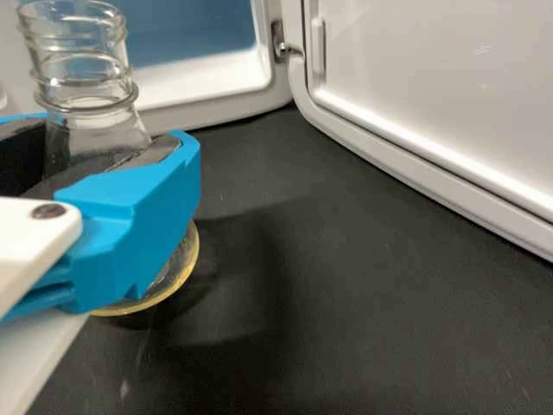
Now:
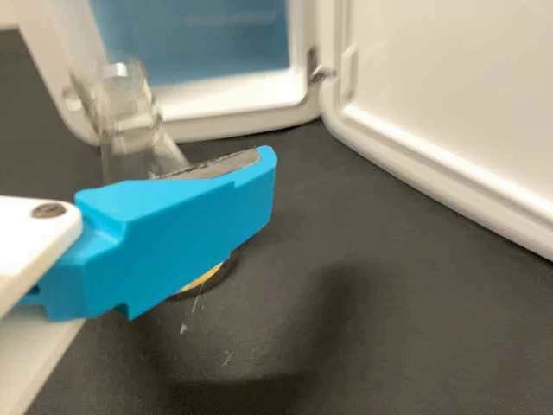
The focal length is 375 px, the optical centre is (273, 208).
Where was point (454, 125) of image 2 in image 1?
[441, 109]
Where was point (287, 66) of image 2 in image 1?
[253, 42]
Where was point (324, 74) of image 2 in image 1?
[292, 49]
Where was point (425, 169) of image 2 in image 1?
[410, 158]
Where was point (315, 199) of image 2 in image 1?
[289, 199]
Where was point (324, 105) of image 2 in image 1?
[296, 87]
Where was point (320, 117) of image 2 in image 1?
[293, 100]
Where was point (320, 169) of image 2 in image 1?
[294, 161]
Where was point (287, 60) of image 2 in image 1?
[253, 35]
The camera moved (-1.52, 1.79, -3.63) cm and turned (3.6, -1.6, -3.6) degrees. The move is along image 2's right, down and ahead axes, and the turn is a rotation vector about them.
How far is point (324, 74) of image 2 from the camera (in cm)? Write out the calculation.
Match in image 1: (292, 49)
Lens distortion: small
With the camera's turn undone = (292, 49) rotated by (-3.6, 1.6, 3.6) degrees = (311, 78)
Shift in x = 311 - 324 = -13 px
Pixels from centre = 311 - 273 = 38 px
Depth = (focal length · move right - pixels from centre · move ahead) / shift = (375 · (-1.52) - 38 · (-3.63)) / (-13) = (-570 - (-137.94)) / (-13) = -432.06 / (-13) = 33.2 cm
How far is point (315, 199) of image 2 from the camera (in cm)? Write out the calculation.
Match in image 1: (289, 199)
Lens distortion: small
With the camera's turn undone = (289, 199) rotated by (-3.6, 1.6, 3.6) degrees = (299, 224)
Shift in y = 224 - 199 = 25 px
Pixels from centre = 224 - 208 = 16 px
Depth = (focal length · move down - pixels from centre · move ahead) / shift = (375 · 1.79 - 16 · (-3.63)) / 25 = (671.25 - (-58.08)) / 25 = 729.33 / 25 = 29.2 cm
